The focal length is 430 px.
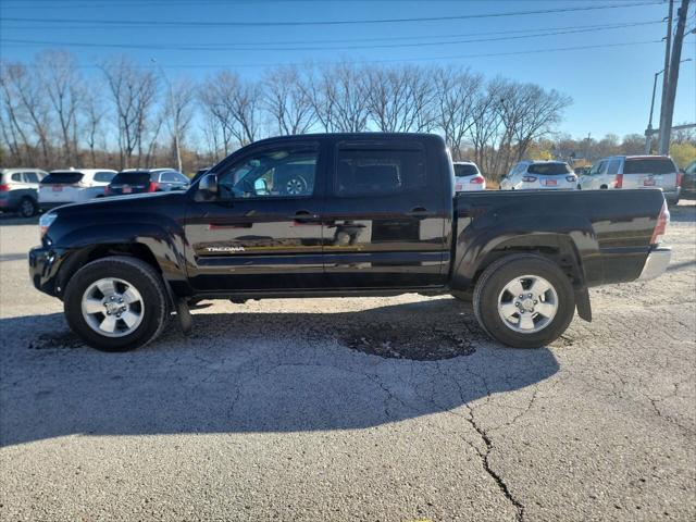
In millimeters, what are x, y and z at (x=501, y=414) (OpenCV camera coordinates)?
(1020, 1020, 2875)

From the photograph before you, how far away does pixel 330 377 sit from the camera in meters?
3.39

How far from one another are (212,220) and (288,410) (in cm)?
184

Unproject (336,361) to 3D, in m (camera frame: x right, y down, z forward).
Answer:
(-0.10, 0.85, 3.68)

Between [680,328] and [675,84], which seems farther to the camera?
[675,84]

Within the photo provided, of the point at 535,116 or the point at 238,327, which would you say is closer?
the point at 238,327

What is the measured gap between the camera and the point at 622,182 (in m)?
14.5

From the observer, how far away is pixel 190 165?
70.1m

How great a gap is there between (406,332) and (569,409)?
170 centimetres

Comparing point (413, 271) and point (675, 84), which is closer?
point (413, 271)

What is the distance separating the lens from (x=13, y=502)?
85.3 inches

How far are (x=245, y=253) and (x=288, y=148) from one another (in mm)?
1051

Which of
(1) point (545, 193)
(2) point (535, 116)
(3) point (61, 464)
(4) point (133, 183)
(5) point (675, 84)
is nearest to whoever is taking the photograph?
(3) point (61, 464)

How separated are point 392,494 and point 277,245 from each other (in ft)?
7.67

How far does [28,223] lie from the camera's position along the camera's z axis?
15125mm

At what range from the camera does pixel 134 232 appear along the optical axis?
387 centimetres

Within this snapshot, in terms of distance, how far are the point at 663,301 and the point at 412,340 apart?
3.37 metres

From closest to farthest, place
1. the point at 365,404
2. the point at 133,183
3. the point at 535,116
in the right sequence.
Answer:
1. the point at 365,404
2. the point at 133,183
3. the point at 535,116

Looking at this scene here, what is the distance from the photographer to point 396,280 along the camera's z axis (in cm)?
402

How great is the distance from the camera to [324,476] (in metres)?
2.31

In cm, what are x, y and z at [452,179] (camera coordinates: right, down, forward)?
(96, -74, 397)

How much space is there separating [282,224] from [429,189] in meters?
1.36

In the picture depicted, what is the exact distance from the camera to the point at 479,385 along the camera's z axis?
3.26m
